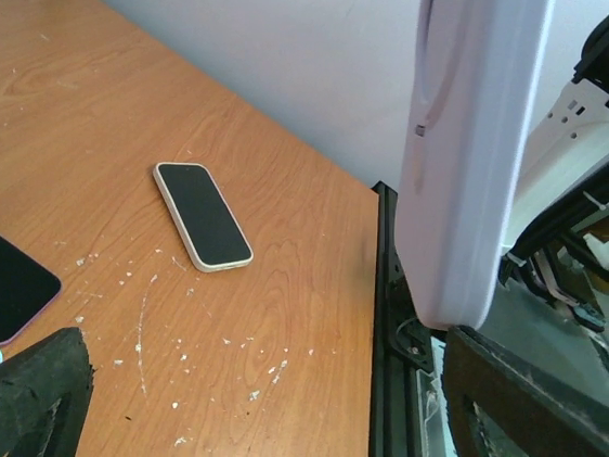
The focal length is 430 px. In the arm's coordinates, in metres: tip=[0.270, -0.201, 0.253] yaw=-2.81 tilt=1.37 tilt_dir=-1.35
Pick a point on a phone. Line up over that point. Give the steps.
Phone: pixel (217, 245)
Spot straight below the gripper: below the picture
Error right in the picture: about 0.073 m
Error up in the picture: about 0.279 m
Picture right, in the arm's axes = (cos(yaw), sin(yaw)) = (cos(-2.81), sin(-2.81)) = (-0.946, -0.326)
Picture up, in the arm's axes = (-sin(yaw), cos(yaw)) = (0.326, -0.946)
Move = error right * picture right + error up * picture up = 0.073 * (-0.946, -0.326) + 0.279 * (0.326, -0.946) = (0.022, -0.288) m
Goal = tip + move = (0.270, -0.201) + (0.022, -0.288) = (0.292, -0.489) m
Length of the move = sqrt(0.022^2 + (-0.288)^2) = 0.289 m
Lined up before the move (within 0.02 m)? 0.289 >= 0.02, so no
